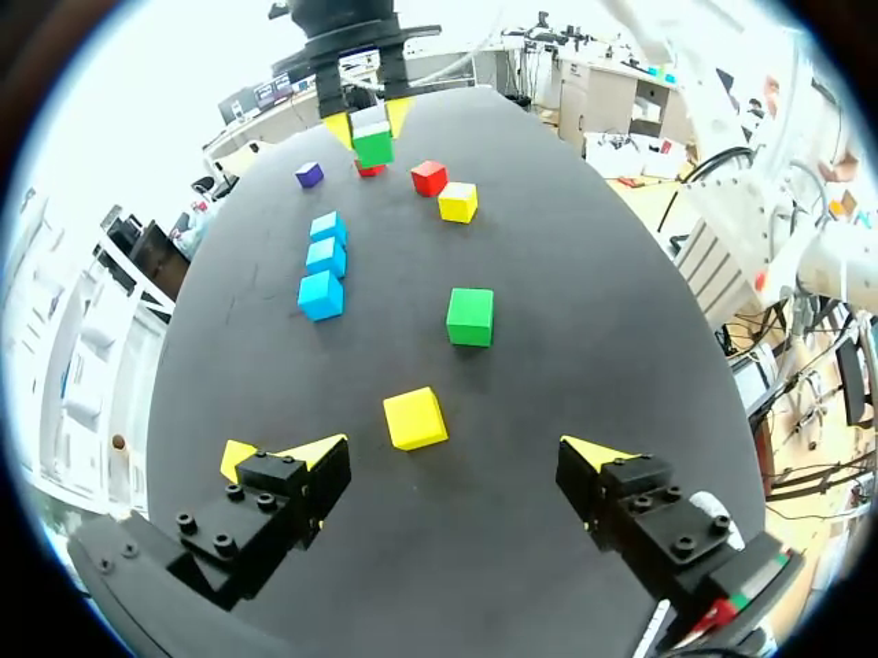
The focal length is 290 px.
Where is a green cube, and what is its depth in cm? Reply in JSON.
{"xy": [471, 307], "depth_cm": 19.6}
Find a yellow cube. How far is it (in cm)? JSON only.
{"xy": [416, 424], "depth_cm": 16.3}
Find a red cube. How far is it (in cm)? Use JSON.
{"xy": [431, 174], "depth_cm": 28.6}
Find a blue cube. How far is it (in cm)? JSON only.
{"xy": [321, 294], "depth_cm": 22.1}
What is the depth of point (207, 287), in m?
0.309
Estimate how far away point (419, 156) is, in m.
0.370
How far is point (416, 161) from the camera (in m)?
0.364
